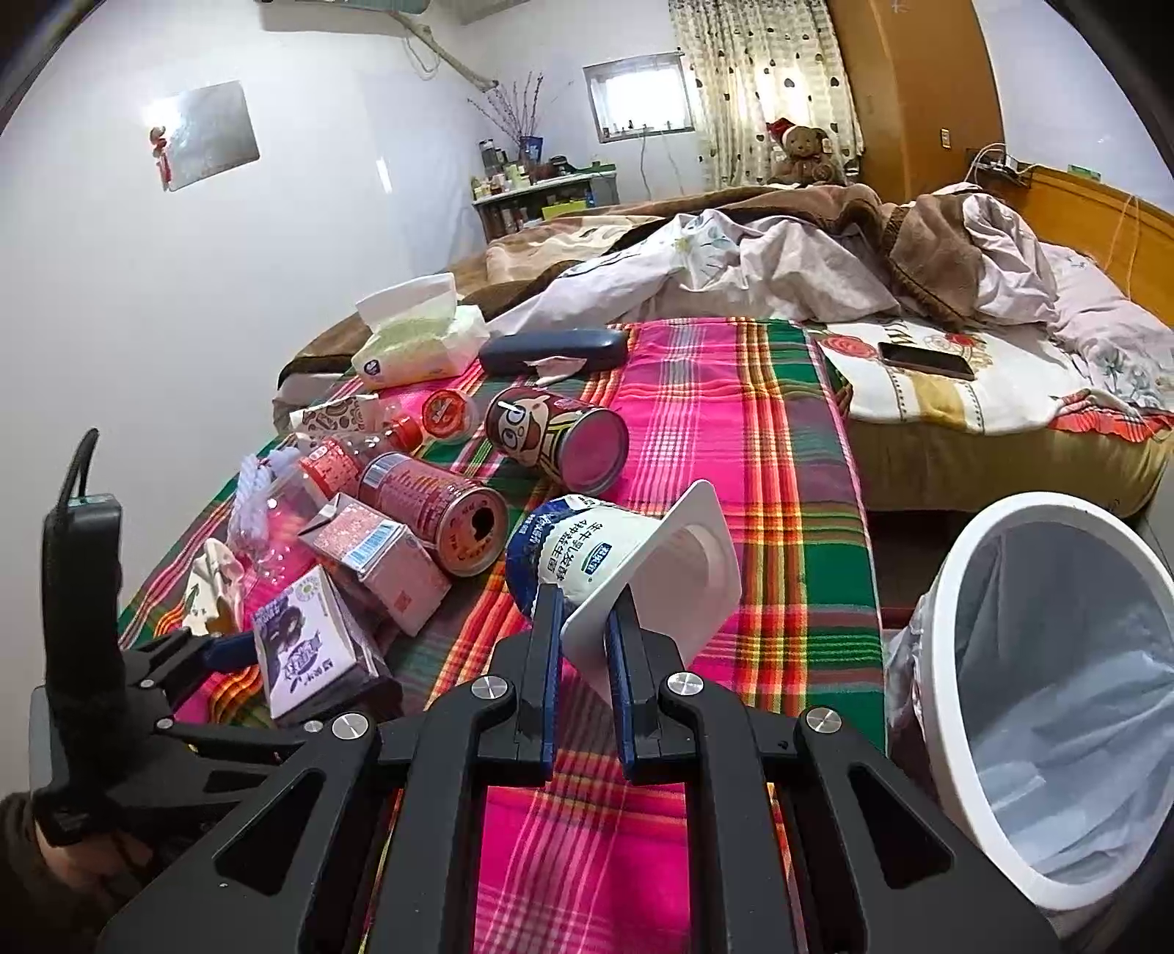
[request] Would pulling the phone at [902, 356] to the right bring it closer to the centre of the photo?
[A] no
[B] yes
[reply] [A]
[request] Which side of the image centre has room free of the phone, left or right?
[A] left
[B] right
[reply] [A]
